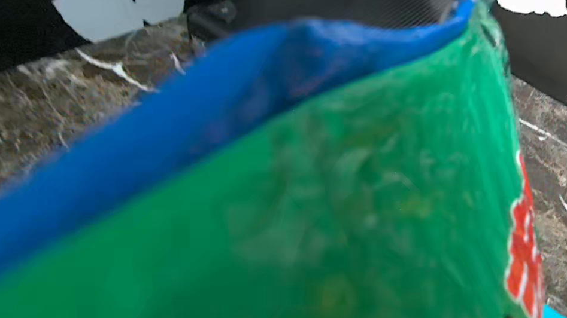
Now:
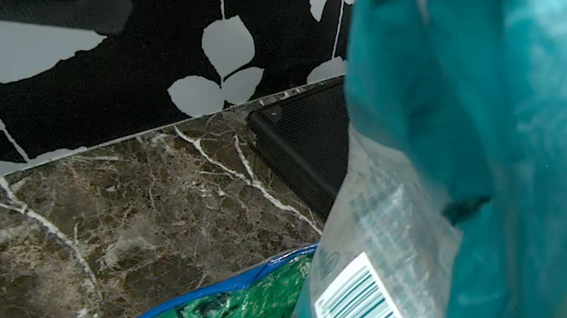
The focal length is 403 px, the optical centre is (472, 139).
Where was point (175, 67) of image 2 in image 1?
out of view
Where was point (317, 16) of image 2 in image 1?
out of view
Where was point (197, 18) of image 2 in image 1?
out of view
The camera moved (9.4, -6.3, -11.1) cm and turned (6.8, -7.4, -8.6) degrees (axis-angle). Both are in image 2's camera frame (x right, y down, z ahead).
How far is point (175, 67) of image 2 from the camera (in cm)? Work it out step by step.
Match in image 1: out of view, so can't triangulate
Estimated depth ≈ 54.5 cm
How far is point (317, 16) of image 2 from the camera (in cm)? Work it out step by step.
Match in image 1: out of view, so can't triangulate
Estimated depth ≈ 68.7 cm
